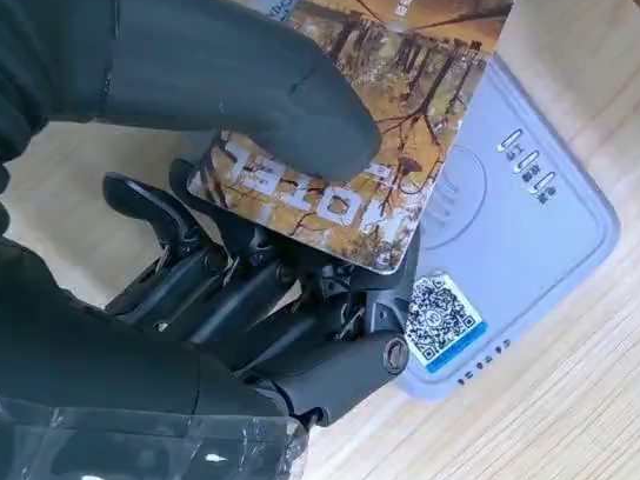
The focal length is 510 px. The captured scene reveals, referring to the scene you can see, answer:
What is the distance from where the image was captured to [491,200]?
16.1 centimetres

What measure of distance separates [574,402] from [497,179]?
8.9cm

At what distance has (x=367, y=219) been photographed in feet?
0.39

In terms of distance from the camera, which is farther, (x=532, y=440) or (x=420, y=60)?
(x=532, y=440)

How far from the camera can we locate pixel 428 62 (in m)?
0.12

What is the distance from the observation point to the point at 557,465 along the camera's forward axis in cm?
18.2

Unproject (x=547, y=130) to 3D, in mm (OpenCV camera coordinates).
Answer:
(75, -36, 160)

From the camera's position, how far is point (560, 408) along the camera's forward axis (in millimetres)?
179

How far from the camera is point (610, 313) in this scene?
174mm

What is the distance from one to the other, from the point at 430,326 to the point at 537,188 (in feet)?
0.19

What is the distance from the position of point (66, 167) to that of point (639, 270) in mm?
198

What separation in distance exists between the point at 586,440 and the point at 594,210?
0.09 meters

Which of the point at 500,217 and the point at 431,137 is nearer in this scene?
the point at 431,137

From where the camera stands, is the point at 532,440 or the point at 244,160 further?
the point at 532,440

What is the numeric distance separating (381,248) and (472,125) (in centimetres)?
6.6

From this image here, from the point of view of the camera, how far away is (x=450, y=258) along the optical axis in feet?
0.54

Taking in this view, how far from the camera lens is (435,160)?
0.386 ft

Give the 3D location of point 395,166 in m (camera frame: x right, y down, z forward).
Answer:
(0.018, -0.017, 0.119)

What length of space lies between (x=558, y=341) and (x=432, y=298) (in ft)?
0.17

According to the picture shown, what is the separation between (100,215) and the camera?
0.17 meters

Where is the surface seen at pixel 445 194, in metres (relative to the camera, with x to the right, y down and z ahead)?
(0.040, -0.015, 0.161)
